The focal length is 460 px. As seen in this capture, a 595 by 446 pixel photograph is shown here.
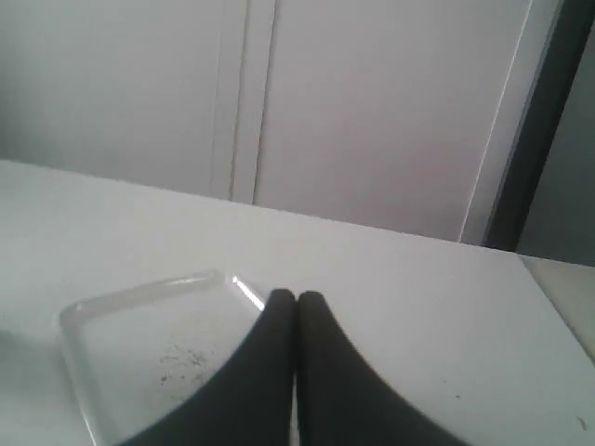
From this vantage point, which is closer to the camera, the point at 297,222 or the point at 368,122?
the point at 297,222

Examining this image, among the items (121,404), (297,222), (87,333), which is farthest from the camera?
(297,222)

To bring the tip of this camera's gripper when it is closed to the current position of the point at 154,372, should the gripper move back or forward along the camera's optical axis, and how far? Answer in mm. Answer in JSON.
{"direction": "forward", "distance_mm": 275}

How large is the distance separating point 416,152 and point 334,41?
30.9cm

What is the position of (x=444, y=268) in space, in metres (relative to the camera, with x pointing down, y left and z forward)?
(0.093, -0.208, 0.647)

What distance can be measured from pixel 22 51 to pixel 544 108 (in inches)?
48.57

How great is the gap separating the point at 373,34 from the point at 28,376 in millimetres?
881

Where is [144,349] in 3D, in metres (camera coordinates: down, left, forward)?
(0.134, 0.138, 0.420)

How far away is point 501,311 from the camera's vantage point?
0.556 m

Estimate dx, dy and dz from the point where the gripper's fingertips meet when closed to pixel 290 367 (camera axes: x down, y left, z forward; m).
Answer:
(-0.001, 0.001, -0.033)

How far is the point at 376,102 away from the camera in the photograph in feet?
3.376

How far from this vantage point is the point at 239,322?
472 millimetres

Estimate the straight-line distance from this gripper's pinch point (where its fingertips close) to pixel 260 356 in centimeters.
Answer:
3.8

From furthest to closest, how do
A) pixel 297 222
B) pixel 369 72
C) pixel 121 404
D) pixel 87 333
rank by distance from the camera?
1. pixel 369 72
2. pixel 297 222
3. pixel 87 333
4. pixel 121 404

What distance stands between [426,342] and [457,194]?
2.083 feet

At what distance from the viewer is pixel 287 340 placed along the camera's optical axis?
3.55 inches

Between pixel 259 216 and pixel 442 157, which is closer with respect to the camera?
pixel 259 216

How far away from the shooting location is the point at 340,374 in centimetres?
7.8

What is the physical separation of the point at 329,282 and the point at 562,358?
0.260 meters

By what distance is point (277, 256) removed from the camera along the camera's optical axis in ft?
2.036

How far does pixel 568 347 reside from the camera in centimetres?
50.2

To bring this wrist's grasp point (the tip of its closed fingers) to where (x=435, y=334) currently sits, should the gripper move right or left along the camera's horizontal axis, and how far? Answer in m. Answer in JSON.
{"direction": "right", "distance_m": 0.149}

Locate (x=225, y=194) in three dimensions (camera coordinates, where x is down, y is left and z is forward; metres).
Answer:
(-0.021, 0.188, 1.208)

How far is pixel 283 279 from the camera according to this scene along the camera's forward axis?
0.567m

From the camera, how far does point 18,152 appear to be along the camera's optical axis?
4.229 ft

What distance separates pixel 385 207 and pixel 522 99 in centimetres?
36.9

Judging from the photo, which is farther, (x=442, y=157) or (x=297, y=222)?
(x=442, y=157)
